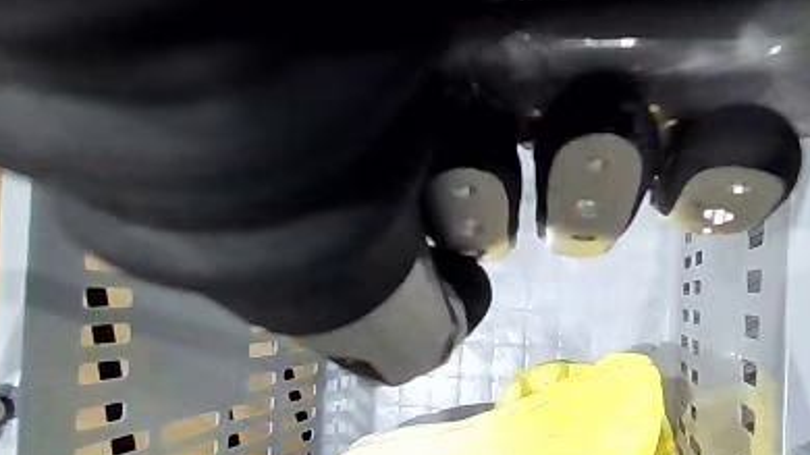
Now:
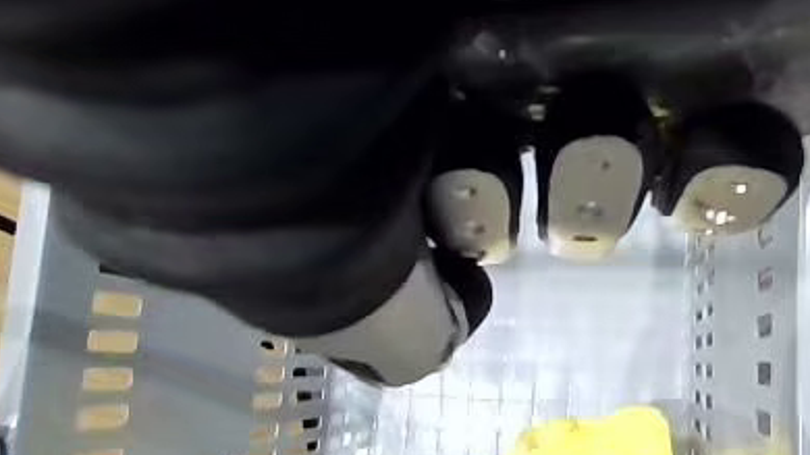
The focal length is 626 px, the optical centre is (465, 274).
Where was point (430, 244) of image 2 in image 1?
on the gripper
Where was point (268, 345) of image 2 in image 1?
hidden
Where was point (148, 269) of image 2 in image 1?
on the gripper
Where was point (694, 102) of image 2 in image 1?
on the gripper
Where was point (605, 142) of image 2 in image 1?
on the gripper
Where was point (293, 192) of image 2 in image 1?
on the gripper
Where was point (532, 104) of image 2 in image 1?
on the gripper
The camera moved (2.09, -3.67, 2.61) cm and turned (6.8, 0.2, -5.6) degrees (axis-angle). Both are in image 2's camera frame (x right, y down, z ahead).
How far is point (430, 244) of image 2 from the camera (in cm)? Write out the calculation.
In image 1: it moves with the camera, so can't triangulate
Depth by eye: about 9.2 cm
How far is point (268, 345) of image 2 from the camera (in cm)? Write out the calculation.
In image 1: hidden, so can't triangulate
Depth by eye: about 32.0 cm
